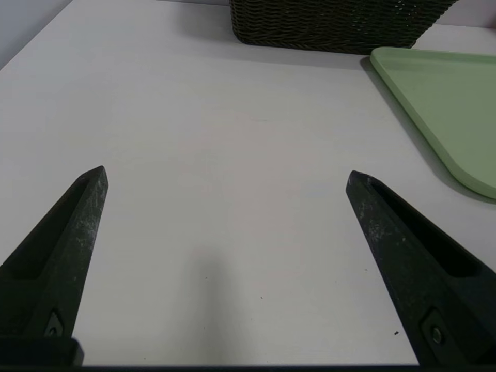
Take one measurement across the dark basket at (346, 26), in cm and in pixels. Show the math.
Real span ≈ 24.0 cm
Edges: (232, 27), (429, 27)
Span in pixels = 429 - 232 = 197 px
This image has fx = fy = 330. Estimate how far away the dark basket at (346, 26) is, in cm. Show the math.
Depth = focal length * real span / span in pixels = 330 * 24.0 / 197 = 40.2 cm
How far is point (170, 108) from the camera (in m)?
0.322
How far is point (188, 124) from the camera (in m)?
0.306
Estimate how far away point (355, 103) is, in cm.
35.1
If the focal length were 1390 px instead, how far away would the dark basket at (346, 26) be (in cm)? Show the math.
Depth = focal length * real span / span in pixels = 1390 * 24.0 / 197 = 169.3 cm
